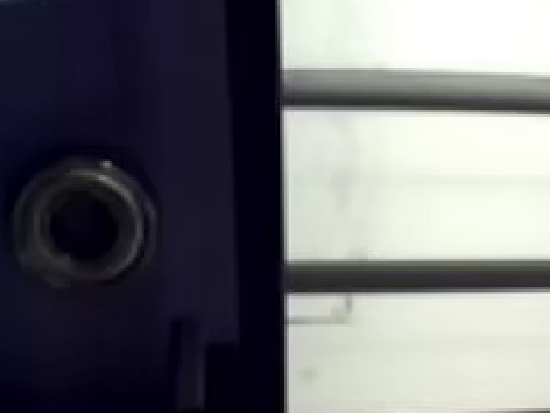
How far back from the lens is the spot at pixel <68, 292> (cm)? Estimated at 21.6 centimeters.
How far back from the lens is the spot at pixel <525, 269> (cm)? Estimated at 23.8 centimeters.
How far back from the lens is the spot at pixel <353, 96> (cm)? Estimated at 21.4 centimeters.
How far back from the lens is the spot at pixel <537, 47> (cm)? Estimated at 21.0 centimeters.
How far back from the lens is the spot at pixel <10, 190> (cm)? Estimated at 20.7 centimeters.
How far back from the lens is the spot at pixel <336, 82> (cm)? Estimated at 21.2 centimeters.
